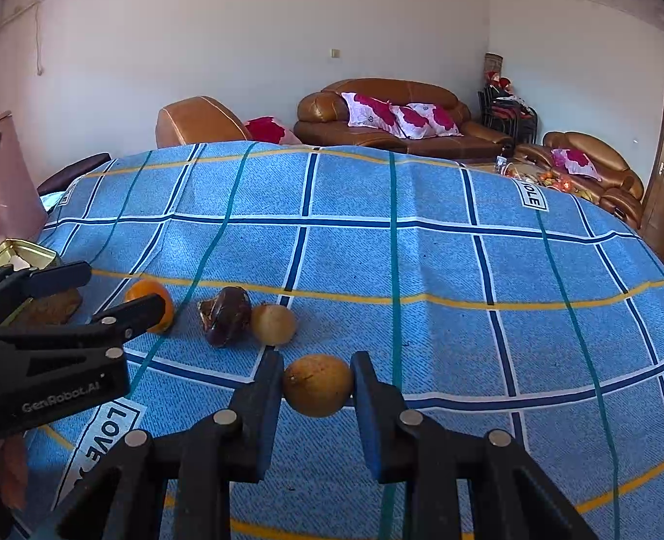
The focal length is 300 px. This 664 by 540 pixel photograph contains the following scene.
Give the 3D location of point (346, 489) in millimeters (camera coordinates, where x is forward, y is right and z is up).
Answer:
(112, 8, -102)

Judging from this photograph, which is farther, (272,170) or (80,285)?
(272,170)

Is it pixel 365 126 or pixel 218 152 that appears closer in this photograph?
pixel 218 152

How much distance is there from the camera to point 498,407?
14.2 cm

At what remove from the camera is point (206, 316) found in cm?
16.9

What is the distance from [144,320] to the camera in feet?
0.428

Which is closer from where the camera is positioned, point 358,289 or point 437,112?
point 358,289

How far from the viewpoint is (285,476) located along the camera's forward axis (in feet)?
0.382

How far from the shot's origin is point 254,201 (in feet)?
0.907

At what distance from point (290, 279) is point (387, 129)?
2213mm

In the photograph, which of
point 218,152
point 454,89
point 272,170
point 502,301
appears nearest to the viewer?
point 502,301

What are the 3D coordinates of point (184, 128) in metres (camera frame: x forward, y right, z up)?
(1.051, -0.611, 0.605)

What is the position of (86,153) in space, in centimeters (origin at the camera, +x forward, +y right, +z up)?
(163.3, -191.1, 96.0)

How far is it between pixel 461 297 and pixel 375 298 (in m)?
0.066

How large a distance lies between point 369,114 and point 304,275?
2234mm

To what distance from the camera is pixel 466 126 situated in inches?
107.82

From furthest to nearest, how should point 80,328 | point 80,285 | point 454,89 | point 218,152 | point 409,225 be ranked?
point 454,89
point 218,152
point 409,225
point 80,285
point 80,328

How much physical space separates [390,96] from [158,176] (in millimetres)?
2712

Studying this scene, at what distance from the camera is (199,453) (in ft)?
0.190

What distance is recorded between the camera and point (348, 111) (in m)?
2.161

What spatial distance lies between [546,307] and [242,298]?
22.8 cm

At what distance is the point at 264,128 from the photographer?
5.797 feet

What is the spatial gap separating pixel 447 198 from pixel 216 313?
0.224 meters
